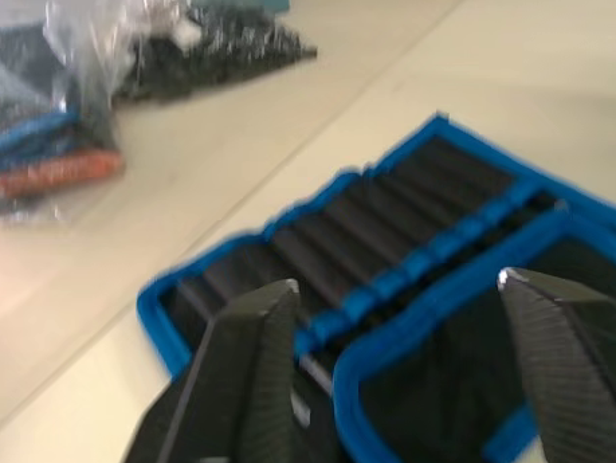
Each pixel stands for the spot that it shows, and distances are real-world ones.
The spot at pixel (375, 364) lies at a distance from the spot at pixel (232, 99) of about 29.0 cm.
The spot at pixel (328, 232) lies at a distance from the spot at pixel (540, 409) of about 20.0 cm.
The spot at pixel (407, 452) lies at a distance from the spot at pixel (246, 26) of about 37.3 cm.
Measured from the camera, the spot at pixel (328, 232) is 27.6 cm away.
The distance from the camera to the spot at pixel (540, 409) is 7.9 cm.
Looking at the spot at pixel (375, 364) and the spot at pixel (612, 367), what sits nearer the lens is the spot at pixel (612, 367).
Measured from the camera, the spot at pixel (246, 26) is 44.5 cm away.
